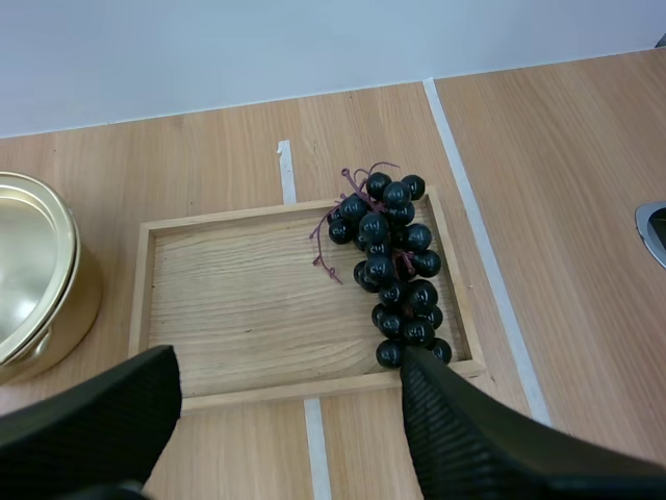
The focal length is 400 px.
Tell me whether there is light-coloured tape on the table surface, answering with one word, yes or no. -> Yes
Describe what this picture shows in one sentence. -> A bunch of dark grapes lies at the right side of a shallow wooden tray on a wood-grain table, with a gold-coloured metal pot to the left and two black gripper fingers in the foreground.
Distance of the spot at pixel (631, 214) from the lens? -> The distance from the camera to the spot at pixel (631, 214) is 14 in.
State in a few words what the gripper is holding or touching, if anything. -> Nothing; it appears empty.
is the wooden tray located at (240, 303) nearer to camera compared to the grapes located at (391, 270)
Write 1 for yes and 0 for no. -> 0
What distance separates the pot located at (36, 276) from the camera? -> The camera is separated from the pot located at (36, 276) by 11 in.
